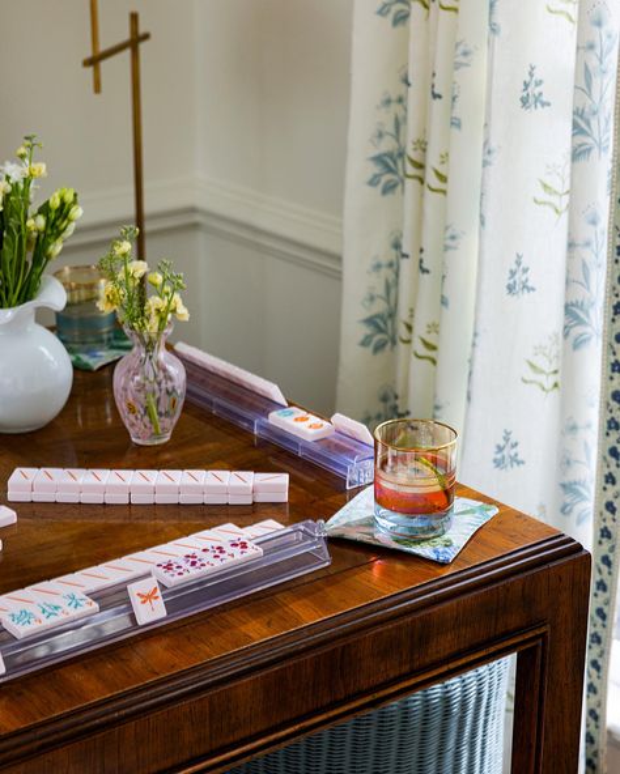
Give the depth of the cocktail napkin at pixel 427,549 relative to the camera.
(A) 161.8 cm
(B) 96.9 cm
A
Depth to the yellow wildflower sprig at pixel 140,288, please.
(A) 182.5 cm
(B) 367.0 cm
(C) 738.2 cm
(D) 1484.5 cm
A
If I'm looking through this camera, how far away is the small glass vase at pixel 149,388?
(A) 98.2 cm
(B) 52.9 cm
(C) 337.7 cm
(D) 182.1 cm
D
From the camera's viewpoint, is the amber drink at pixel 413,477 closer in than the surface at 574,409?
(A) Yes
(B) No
A
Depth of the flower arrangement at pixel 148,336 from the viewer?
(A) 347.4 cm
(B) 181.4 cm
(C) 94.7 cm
B
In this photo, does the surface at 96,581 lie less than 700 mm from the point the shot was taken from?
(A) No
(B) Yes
A
